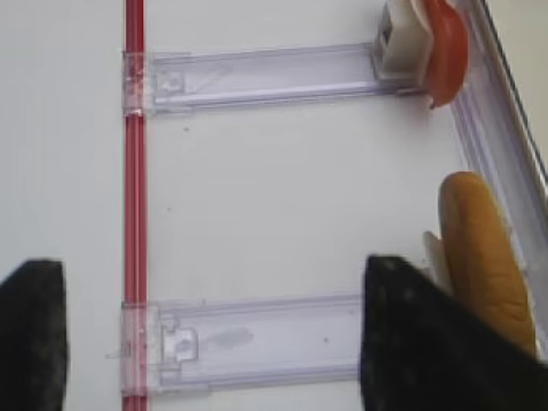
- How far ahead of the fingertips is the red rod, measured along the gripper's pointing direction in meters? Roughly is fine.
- 0.24 meters
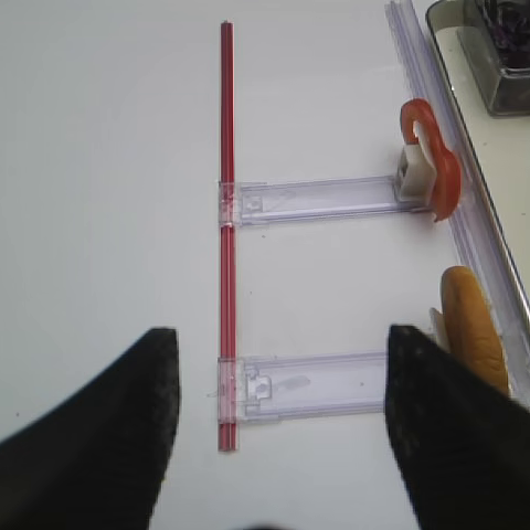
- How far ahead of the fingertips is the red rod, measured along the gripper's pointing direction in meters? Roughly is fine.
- 0.25 meters
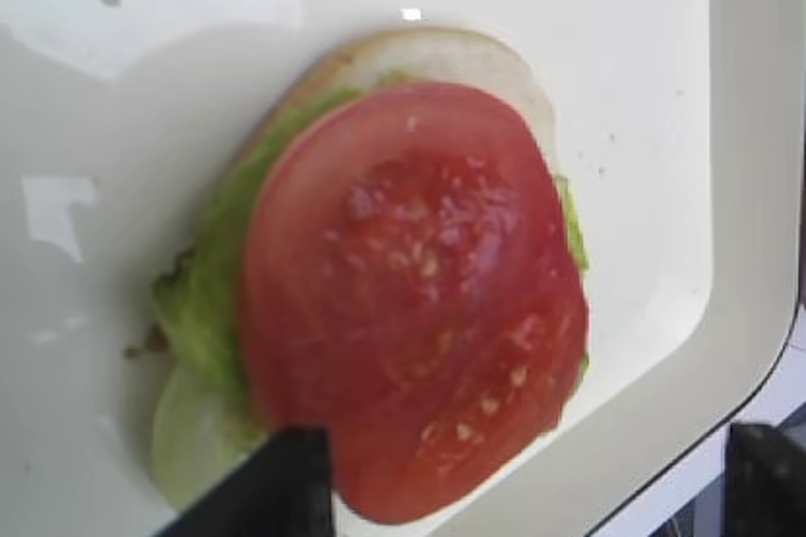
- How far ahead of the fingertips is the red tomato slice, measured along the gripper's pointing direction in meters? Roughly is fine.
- 0.04 meters
